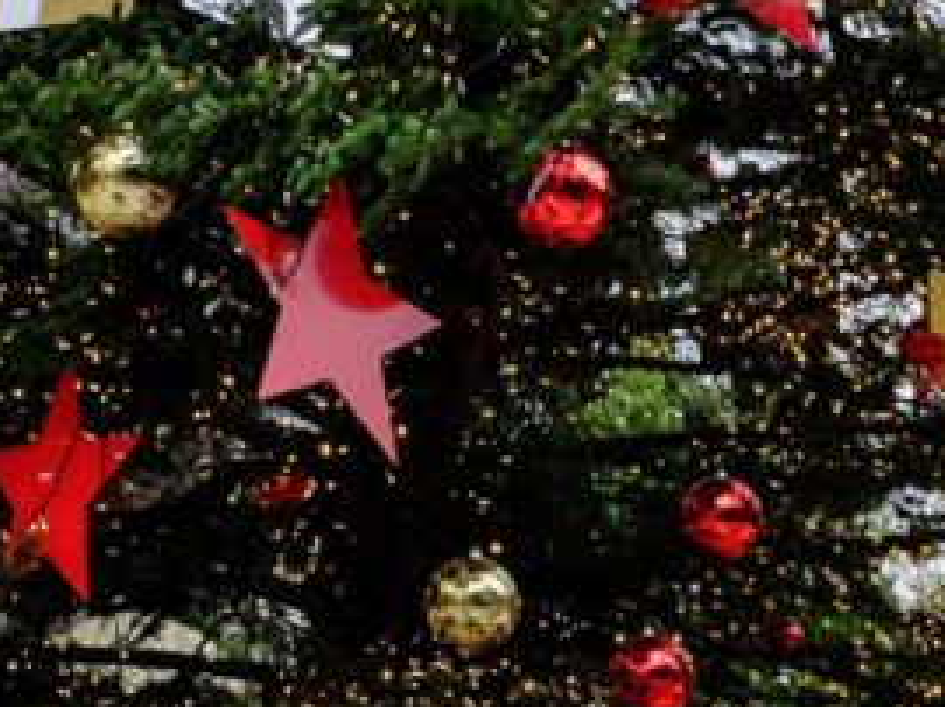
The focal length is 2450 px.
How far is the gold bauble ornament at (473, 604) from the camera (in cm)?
636.7
